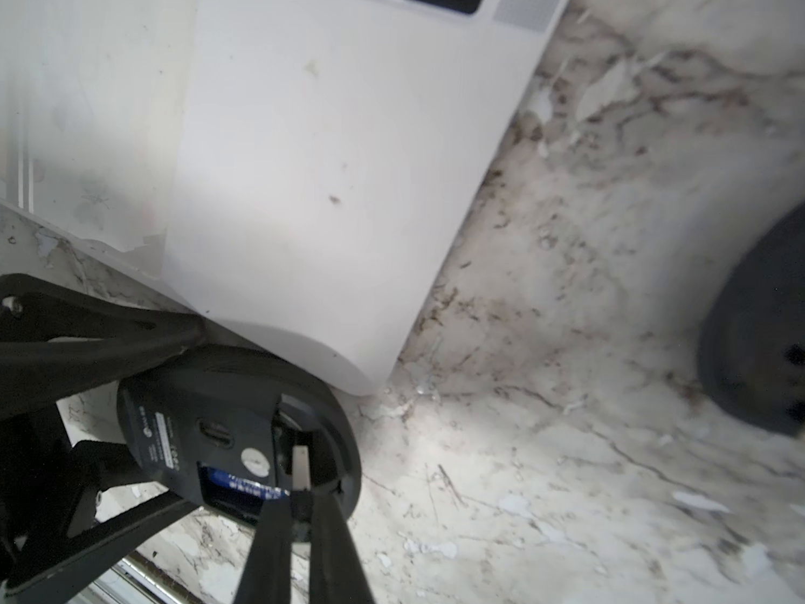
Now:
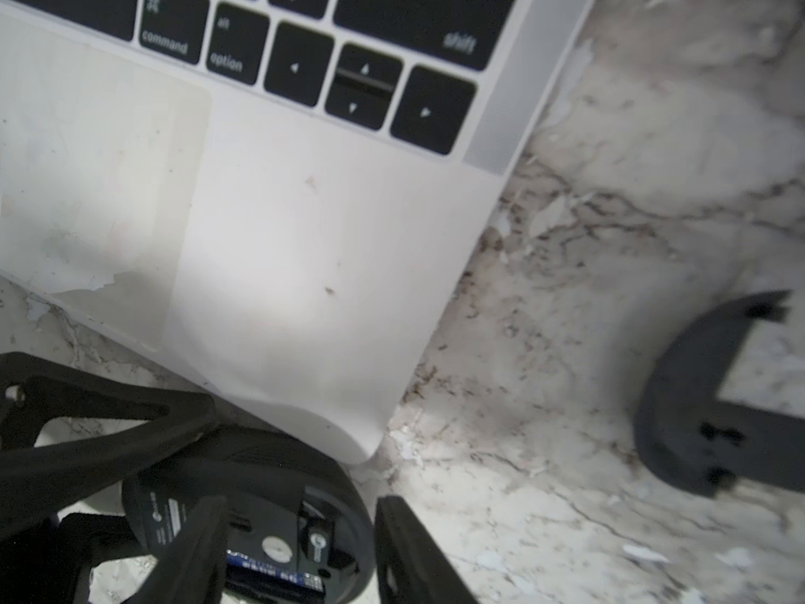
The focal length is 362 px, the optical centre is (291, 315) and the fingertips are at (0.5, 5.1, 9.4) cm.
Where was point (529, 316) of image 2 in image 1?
[571, 222]
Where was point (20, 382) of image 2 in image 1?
[17, 295]
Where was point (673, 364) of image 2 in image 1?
[755, 269]
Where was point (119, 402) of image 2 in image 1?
[111, 320]
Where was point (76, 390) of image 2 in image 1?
[70, 306]
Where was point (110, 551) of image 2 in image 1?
[116, 475]
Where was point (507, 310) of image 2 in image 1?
[544, 215]
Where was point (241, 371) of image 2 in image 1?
[241, 295]
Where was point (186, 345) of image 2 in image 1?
[185, 270]
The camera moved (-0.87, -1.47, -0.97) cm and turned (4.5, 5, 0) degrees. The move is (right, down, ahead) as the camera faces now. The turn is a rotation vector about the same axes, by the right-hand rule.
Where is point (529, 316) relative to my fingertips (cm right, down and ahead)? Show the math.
Same point in image 1: (571, 222)
Lens distortion: small
Without the rotation = (571, 222) rotated by (-4.5, -5, 0) degrees = (520, 256)
Parallax in y = 256 - 316 = -60 px
Pixels from centre = 256 - 315 = -59 px
Depth = (focal length * move down - pixels from centre * move ahead) / parallax = (362 * (-1.47) - (-59) * (-0.97)) / (-60) = (-532.14 - 57.23) / (-60) = -589.37 / (-60) = 9.8 cm
Right of the camera = (x - centre x) * depth / focal length = (529 - 291) * 9.8 / 362 = 6.4 cm
Down from the camera = (y - centre y) * depth / focal length = (316 - 315) * 9.8 / 362 = 0.0 cm
Offset = (right, down, depth) - fingertips = (6.4, 0.0, 9.8) - (0.5, 5.1, 9.4) = (5.9, -5.1, 0.4) cm
Between the fingers? no
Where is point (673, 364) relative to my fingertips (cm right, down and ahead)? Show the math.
Same point in image 1: (755, 269)
Lens distortion: small, but non-square pixels can throw off triangulation
Depth: about 9.1 cm
Right of the camera: about 9.7 cm
Down from the camera: about 1.1 cm
Offset = (right, down, depth) - fingertips = (9.7, 1.1, 9.1) - (0.5, 5.1, 9.4) = (9.2, -4.0, -0.3) cm
Between the fingers? no
